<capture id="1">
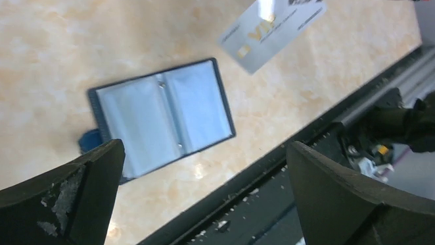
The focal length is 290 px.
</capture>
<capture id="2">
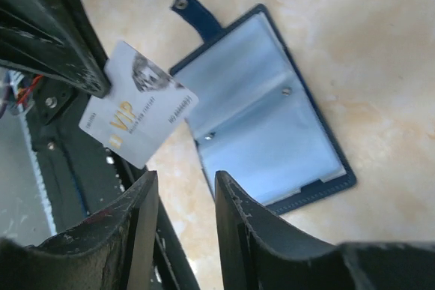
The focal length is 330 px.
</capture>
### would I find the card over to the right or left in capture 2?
Left.

